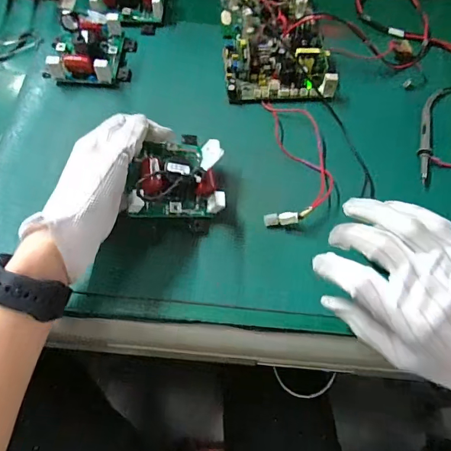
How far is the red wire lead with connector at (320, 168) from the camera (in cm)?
41.7
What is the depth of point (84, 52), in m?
0.424
